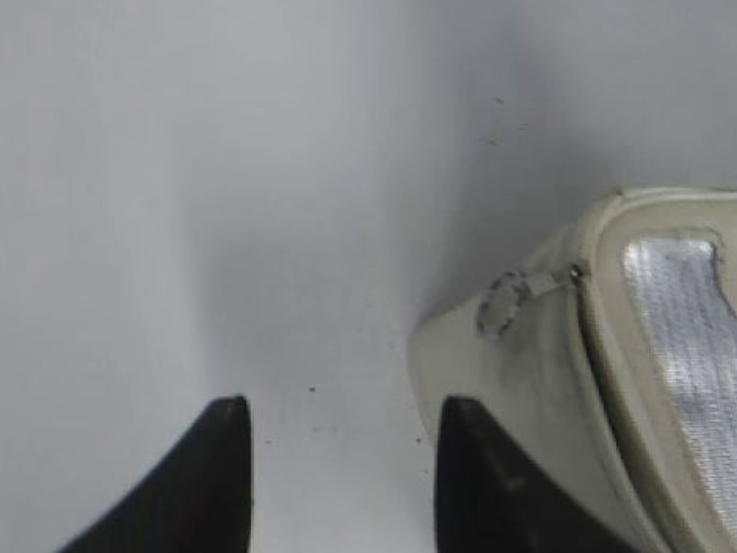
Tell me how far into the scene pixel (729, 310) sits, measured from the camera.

The camera is 281 millimeters from pixel (729, 310).

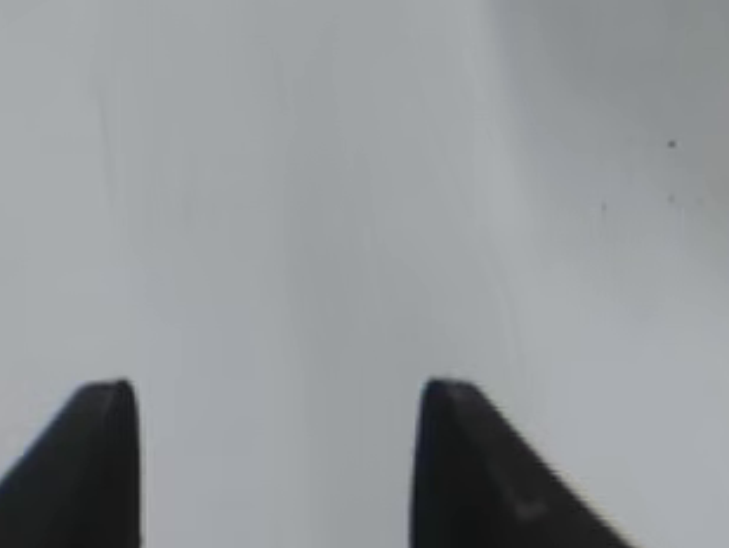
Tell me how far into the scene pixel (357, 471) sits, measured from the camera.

The camera is 401 millimeters from pixel (357, 471).

